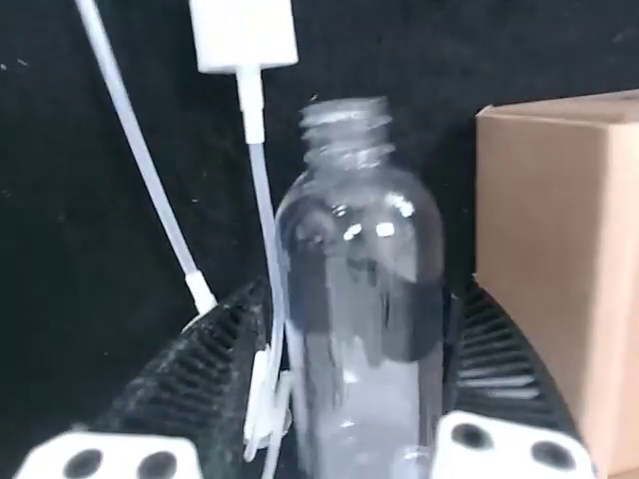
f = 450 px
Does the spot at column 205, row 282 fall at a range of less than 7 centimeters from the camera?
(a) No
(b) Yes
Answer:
a
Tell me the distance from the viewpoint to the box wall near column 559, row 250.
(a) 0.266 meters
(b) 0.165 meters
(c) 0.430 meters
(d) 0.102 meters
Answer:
d
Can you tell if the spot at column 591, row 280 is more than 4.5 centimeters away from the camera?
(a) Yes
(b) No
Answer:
a
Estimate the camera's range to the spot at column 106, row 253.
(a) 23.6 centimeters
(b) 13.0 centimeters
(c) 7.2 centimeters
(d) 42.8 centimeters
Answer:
b
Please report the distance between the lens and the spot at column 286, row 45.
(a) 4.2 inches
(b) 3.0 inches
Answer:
a
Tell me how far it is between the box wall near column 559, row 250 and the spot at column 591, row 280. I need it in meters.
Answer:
0.011 meters
